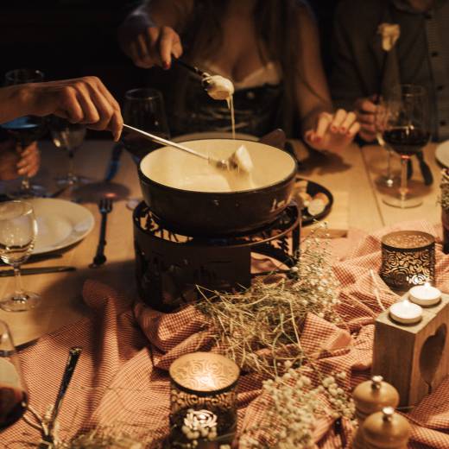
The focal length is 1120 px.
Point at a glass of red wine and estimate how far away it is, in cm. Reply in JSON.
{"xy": [406, 135], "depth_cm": 193.4}
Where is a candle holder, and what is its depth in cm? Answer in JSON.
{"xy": [203, 401], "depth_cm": 131.3}
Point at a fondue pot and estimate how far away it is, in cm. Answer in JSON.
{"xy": [217, 189], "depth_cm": 161.4}
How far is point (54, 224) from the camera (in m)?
1.846
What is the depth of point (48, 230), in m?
1.826
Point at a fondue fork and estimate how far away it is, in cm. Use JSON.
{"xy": [178, 146], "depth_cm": 161.2}
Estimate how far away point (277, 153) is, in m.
1.653
